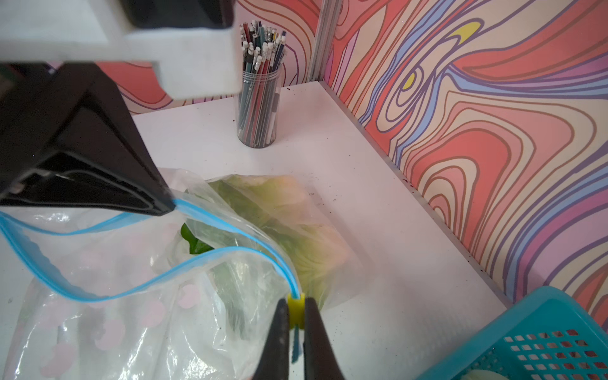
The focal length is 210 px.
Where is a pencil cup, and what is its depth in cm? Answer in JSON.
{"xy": [256, 103], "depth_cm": 37.7}
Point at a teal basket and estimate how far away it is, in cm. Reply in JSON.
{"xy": [545, 341], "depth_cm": 27.0}
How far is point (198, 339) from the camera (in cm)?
26.6
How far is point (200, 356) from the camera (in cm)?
25.9
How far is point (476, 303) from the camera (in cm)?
34.2
